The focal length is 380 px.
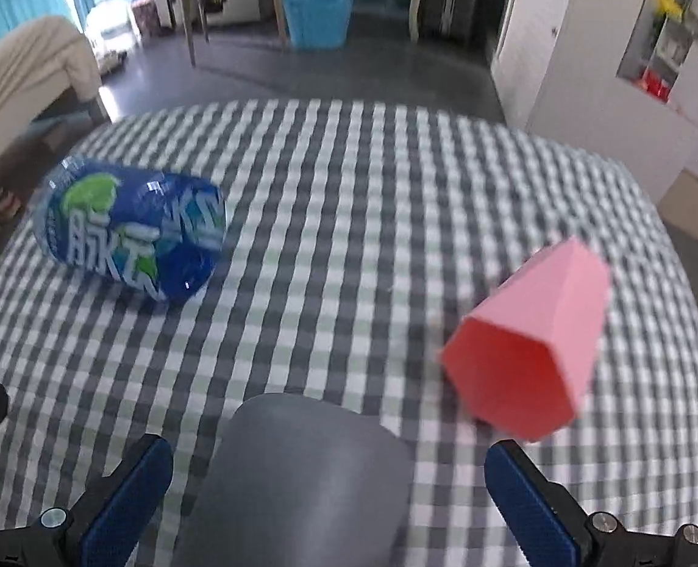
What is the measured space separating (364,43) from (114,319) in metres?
2.01

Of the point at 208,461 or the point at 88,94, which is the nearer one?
the point at 208,461

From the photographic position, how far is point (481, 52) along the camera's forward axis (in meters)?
1.79

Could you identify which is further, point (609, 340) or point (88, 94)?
point (88, 94)

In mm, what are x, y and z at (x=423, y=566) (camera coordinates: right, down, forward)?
(35, 122, 129)

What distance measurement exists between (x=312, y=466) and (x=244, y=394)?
8.1cm

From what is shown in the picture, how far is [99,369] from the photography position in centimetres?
17.2

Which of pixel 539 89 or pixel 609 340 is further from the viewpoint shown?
pixel 539 89

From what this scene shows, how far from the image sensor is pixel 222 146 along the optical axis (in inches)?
11.00

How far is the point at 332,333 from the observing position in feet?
0.63

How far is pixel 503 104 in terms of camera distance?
135.0 centimetres

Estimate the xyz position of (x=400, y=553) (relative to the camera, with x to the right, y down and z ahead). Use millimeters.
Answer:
(24, 116, 132)

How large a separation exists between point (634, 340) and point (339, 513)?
0.743 feet

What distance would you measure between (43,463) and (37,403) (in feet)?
0.12

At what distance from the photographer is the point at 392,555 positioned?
0.431 ft

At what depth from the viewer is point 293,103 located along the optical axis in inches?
12.29

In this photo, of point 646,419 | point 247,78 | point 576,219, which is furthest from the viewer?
point 247,78

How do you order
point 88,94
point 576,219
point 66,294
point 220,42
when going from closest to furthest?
point 66,294
point 576,219
point 88,94
point 220,42

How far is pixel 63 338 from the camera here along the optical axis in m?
0.18

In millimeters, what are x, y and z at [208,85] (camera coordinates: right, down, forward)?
(-593, -890, 1406)

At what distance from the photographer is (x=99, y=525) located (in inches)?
2.09

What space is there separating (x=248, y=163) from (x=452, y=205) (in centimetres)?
15.0

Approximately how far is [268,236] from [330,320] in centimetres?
6.9
